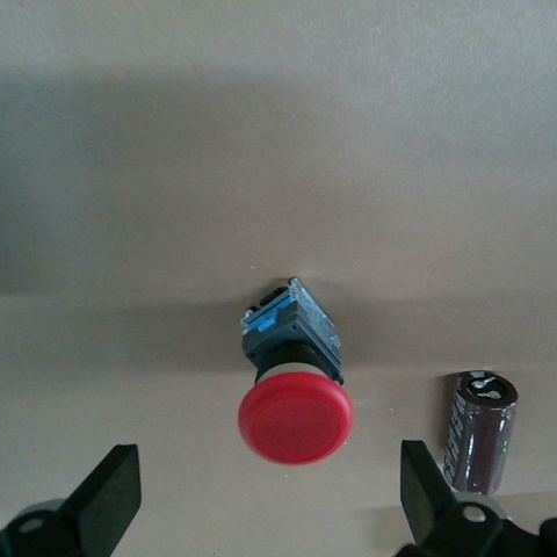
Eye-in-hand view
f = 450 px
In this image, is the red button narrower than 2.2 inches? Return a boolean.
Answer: True
